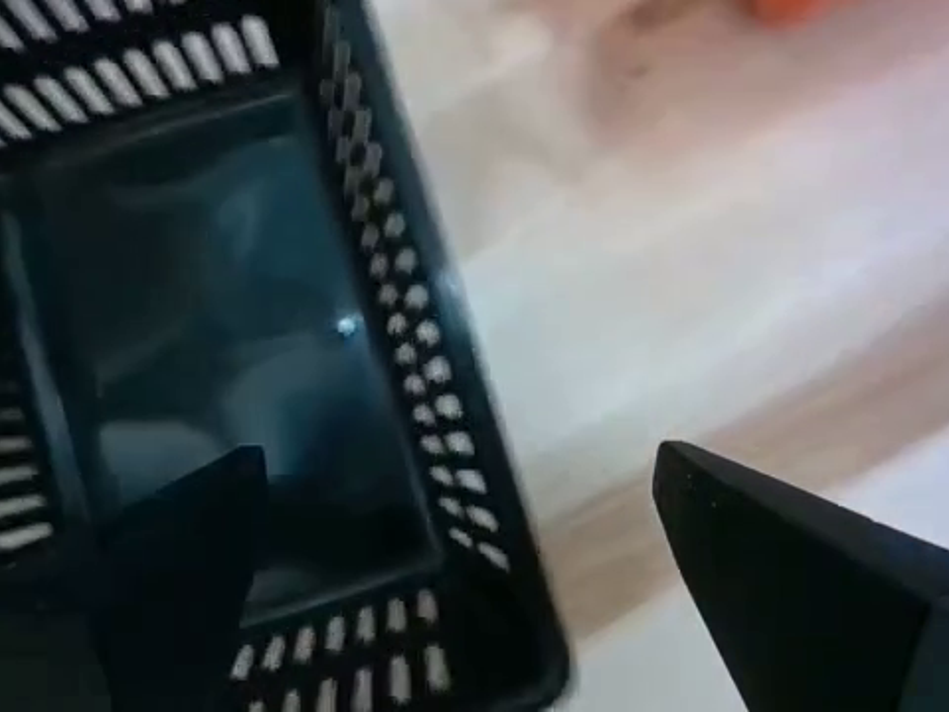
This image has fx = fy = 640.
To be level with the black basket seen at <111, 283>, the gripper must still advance 59 mm.
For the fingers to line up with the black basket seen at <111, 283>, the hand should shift 82 mm left.
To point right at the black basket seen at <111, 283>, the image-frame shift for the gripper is up.
